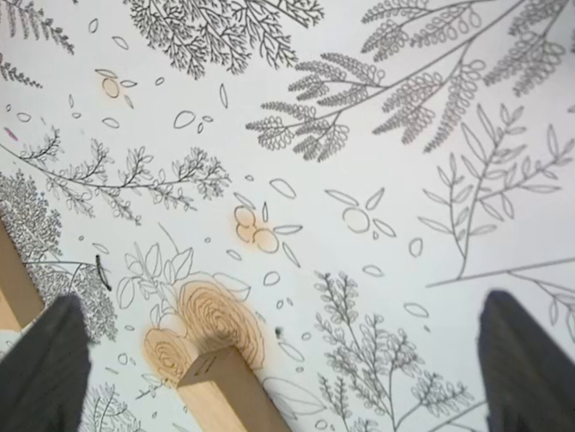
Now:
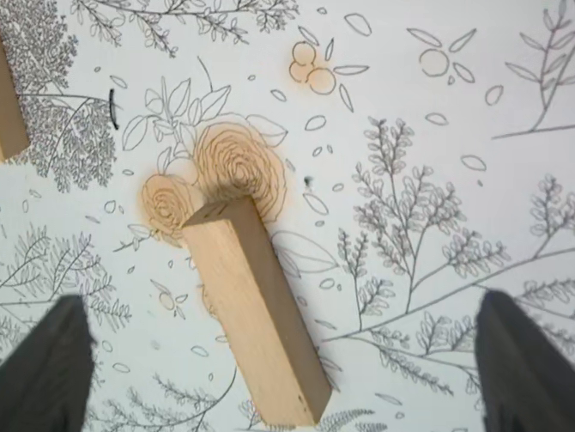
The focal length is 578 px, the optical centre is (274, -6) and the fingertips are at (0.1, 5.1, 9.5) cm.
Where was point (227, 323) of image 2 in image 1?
out of view
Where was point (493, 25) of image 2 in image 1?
[397, 183]
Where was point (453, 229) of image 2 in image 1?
[416, 372]
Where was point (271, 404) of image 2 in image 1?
out of view
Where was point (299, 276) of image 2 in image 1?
[296, 418]
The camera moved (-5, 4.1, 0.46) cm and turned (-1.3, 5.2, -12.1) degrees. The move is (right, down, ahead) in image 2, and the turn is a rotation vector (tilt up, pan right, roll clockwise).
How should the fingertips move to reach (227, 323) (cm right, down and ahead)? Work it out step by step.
Match in image 1: out of view, so can't triangulate
Estimated depth ≈ 20.8 cm
Right of the camera ≈ -1.7 cm
Down from the camera ≈ 11.0 cm
Offset = (right, down, depth) - fingertips = (-1.7, 11.0, 20.8) - (0.1, 5.1, 9.5) = (-1.8, 5.9, 11.3) cm
If I closed now, would that point be between the fingertips? no
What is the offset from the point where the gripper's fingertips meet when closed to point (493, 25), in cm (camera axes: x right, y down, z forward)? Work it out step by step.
Match in image 1: (397, 183)
Lens distortion: small
Without the rotation = (397, 183) rotated by (1.3, -5.2, 12.1) degrees = (303, 182)
Disparity in x = 303 - 493 = -190 px
Pixels from centre = 303 - 274 = 29 px
Depth = (focal length · move right - pixels from centre · move ahead) / disparity = (578 · (-5) - 29 · 0.46) / (-190) = (-2890 - 13.34) / (-190) = -2903.34 / (-190) = 15.3 cm
Right of the camera = (x - centre x) · depth / focal length = (493 - 274) · 15.3 / 578 = 5.8 cm
Down from the camera = (y - centre y) · depth / focal length = (25 - (-6)) · 15.3 / 578 = 0.8 cm
Offset = (right, down, depth) - fingertips = (5.8, 0.8, 15.3) - (0.1, 5.1, 9.5) = (5.7, -4.3, 5.8) cm
If I closed now, would that point be between the fingertips? no
